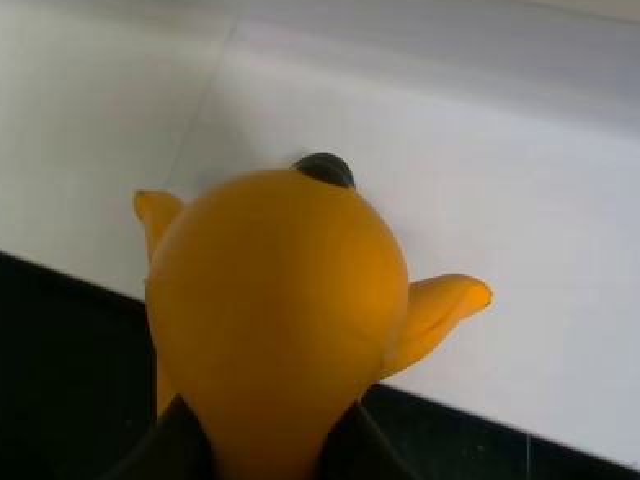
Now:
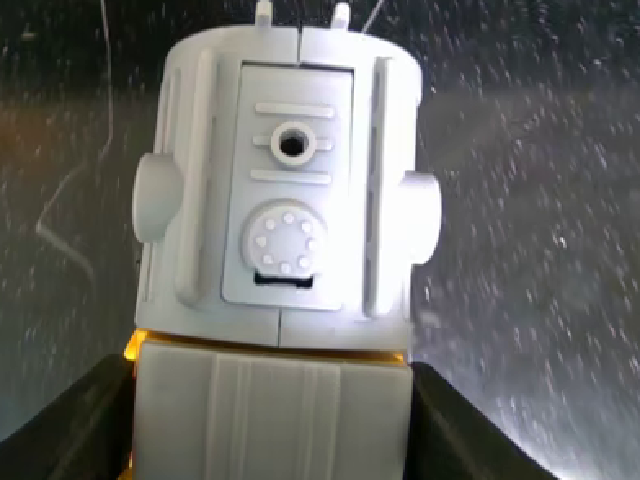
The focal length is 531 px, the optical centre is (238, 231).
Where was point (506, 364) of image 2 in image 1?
out of view
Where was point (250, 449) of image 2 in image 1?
out of view
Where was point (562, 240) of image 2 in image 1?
out of view
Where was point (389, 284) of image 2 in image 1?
out of view
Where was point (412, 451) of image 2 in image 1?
on the gripper
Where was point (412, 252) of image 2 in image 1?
out of view
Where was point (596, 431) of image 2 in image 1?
out of view
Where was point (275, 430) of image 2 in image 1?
out of view
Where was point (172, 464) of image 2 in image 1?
on the gripper
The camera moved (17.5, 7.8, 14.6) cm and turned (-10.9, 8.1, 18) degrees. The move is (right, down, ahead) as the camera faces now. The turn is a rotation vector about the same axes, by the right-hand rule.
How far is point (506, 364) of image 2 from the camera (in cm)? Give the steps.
Same point in image 1: out of view, so can't triangulate
Depth by eye: about 14.4 cm
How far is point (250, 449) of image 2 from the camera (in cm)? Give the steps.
Same point in image 1: out of view, so can't triangulate
Depth by eye: about 8.0 cm
